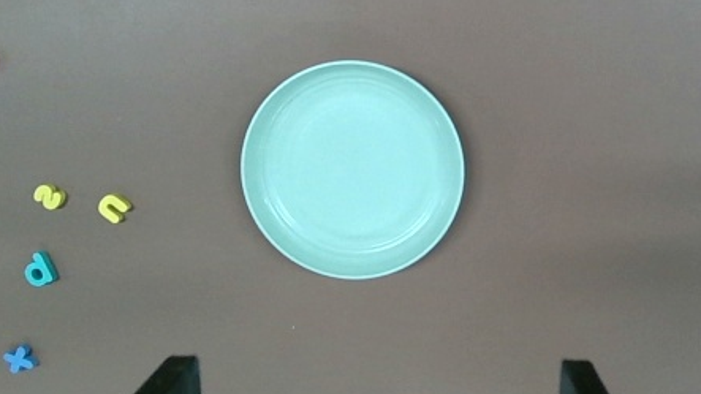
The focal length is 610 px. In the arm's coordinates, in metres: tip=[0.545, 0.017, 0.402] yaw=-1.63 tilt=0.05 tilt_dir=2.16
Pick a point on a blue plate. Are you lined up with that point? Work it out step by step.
Blue plate: at (353, 157)
Where the gripper would land: (426, 153)
Error right in the picture ≈ -0.067 m
Error up in the picture ≈ -0.003 m
Picture right, in the arm's axes = (cos(yaw), sin(yaw)) = (cos(-1.63), sin(-1.63)) = (-0.059, -0.998)
Picture up, in the arm's axes = (-sin(yaw), cos(yaw)) = (0.998, -0.059)
Move = error right · picture right + error up · picture up = -0.067 · (-0.059, -0.998) + (-0.003) · (0.998, -0.059) = (0.001, 0.067) m
Target = tip + move = (0.545, 0.017) + (0.001, 0.067) = (0.546, 0.084) m
Distance to move = √(0.001² + 0.067²) = 0.067 m
Lined up (within 0.02 m)? 0.067 ≥ 0.02, so no
